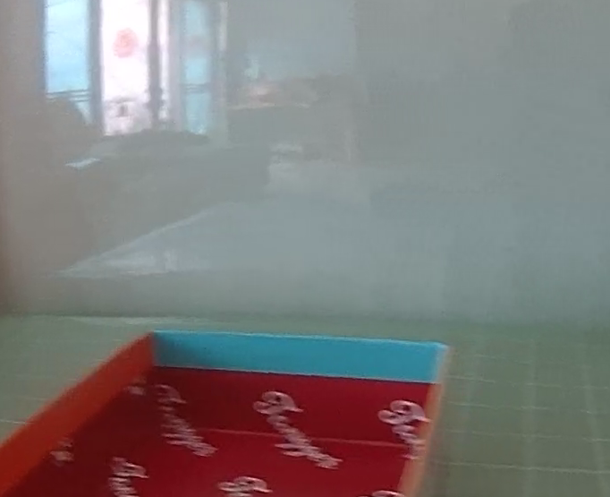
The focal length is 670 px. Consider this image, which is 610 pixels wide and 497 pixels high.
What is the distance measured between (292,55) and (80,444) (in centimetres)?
35.9

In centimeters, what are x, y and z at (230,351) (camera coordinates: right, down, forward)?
(-4.0, 5.2, 34.8)

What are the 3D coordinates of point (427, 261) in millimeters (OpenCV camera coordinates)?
(98, 10, 535)

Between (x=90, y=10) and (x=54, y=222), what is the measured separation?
0.684 feet

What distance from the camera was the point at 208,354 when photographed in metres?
0.35

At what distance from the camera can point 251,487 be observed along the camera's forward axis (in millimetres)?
300

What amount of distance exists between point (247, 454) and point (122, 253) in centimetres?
34.8

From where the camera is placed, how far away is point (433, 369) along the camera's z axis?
0.31 m

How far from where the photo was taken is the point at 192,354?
0.35 m

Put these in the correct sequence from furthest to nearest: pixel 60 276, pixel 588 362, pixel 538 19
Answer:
pixel 60 276, pixel 538 19, pixel 588 362

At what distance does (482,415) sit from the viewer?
355mm

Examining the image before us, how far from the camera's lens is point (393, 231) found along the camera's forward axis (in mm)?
540

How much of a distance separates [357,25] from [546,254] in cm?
23.8

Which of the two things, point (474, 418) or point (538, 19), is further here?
point (538, 19)

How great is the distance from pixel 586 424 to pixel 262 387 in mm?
178

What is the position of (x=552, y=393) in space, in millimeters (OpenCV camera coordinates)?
(147, 85, 374)

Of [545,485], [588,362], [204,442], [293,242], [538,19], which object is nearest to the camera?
[545,485]

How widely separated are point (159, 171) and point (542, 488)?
44.0cm

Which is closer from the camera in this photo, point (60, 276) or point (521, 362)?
point (521, 362)

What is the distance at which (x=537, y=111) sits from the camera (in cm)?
48.5

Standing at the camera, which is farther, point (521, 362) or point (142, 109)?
point (142, 109)

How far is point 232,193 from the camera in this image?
58.0 centimetres

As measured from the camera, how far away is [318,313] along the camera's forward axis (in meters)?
0.57
